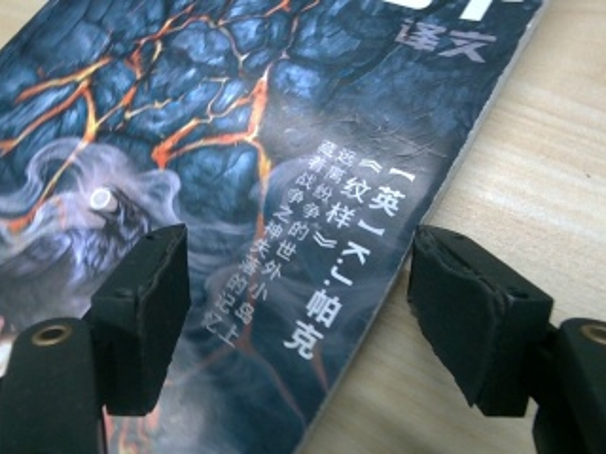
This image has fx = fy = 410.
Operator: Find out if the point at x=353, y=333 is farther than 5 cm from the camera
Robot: yes
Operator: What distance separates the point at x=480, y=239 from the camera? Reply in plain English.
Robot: 11.5 cm or so.
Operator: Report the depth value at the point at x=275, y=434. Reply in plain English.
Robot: The depth is 9.3 cm.
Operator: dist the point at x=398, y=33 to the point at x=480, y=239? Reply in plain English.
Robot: Just about 7.1 cm.
